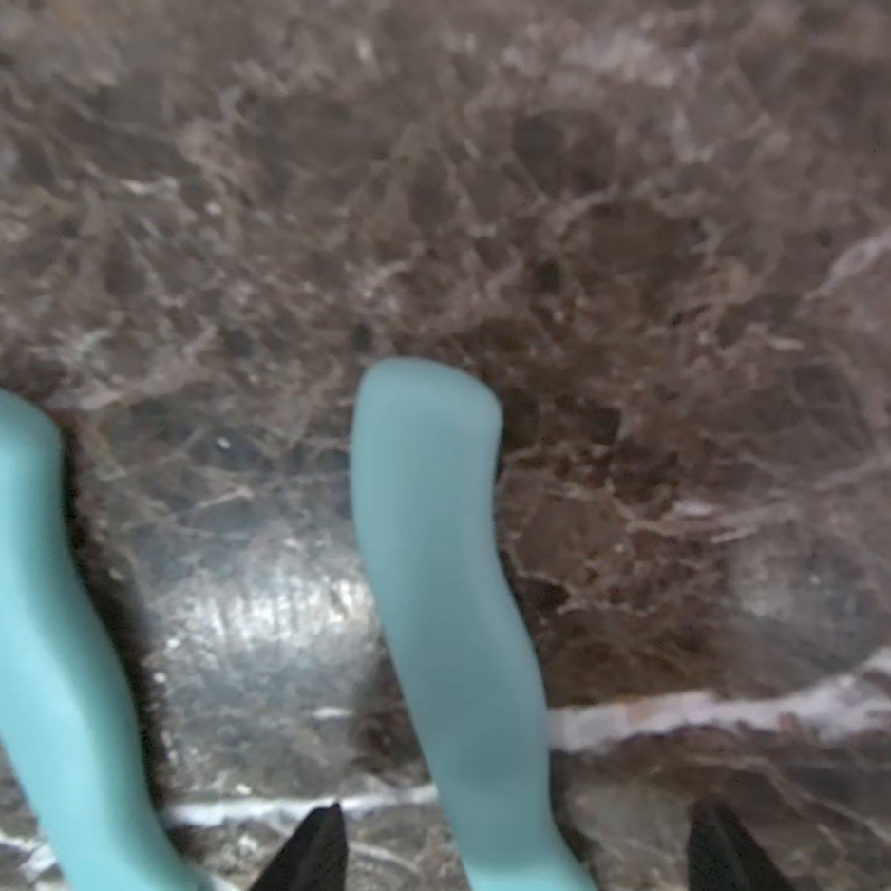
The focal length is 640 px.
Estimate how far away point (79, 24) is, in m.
0.07
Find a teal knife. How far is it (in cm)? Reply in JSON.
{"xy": [427, 414], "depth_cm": 7.6}
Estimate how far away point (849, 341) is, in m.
0.08
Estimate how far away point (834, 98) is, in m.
0.07
